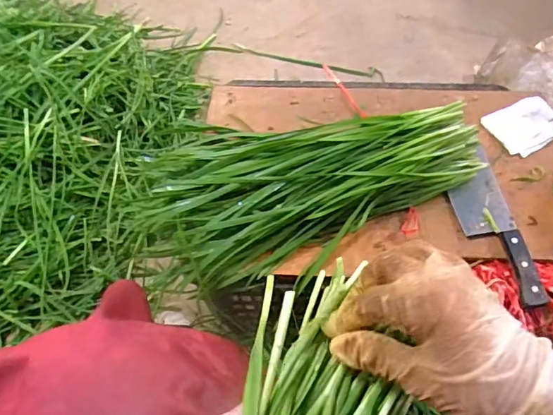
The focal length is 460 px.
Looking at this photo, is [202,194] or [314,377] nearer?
[314,377]

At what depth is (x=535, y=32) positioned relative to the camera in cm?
122.1

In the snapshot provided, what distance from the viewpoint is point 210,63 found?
1.154 metres

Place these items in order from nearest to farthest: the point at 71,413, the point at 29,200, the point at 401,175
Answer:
the point at 71,413, the point at 401,175, the point at 29,200

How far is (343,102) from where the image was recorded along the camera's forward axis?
2.315 ft

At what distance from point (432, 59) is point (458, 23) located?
0.124 metres

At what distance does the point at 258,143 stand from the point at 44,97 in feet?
1.828

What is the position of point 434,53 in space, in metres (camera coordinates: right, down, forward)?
(0.408, -0.399, 1.176)

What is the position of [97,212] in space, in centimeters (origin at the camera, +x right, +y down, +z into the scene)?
(-33.9, 1.0, 91.3)

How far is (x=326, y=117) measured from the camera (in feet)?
2.290

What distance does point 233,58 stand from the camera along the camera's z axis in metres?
1.157

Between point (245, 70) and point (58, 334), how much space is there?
0.846 m

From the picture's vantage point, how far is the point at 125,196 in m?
0.931

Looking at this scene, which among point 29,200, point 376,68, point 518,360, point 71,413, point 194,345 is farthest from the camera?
point 376,68

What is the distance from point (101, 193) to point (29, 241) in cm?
14.9

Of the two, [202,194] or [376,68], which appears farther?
[376,68]

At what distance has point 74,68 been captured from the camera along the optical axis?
3.289 feet

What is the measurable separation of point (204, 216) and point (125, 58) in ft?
2.115

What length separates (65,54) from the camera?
3.322ft

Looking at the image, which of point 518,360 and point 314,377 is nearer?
point 518,360

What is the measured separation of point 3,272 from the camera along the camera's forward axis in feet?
2.771

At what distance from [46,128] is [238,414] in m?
0.801

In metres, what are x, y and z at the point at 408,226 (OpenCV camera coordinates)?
(0.172, 0.025, 0.592)
